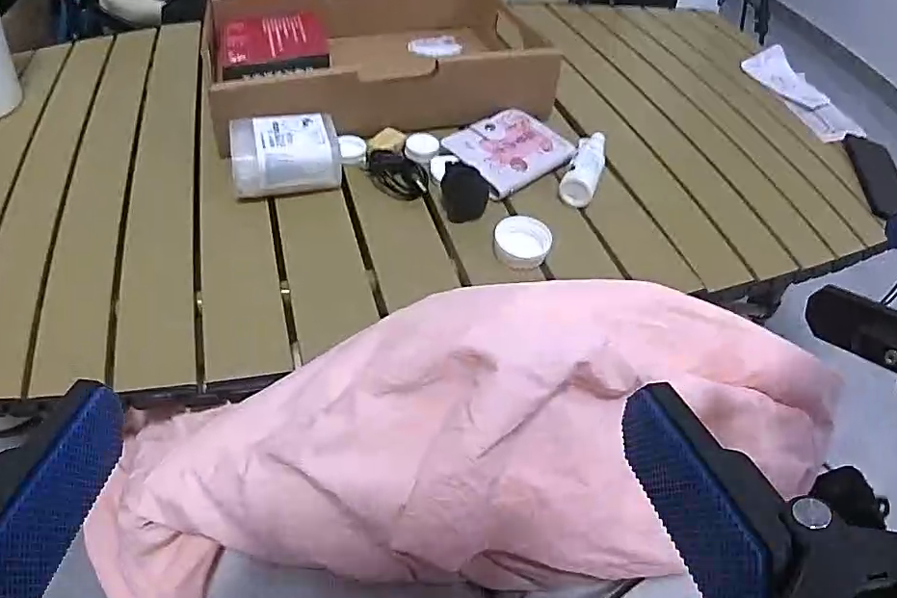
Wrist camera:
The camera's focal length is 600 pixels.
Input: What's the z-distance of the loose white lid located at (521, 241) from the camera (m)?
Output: ~0.402 m
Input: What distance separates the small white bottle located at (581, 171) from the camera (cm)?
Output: ~44.3 cm
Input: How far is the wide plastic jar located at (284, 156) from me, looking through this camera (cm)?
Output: ~42.7 cm
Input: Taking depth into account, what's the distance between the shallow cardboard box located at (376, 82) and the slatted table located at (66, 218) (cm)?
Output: ~27.4 cm
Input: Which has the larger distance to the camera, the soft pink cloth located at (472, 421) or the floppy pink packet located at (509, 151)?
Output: the floppy pink packet
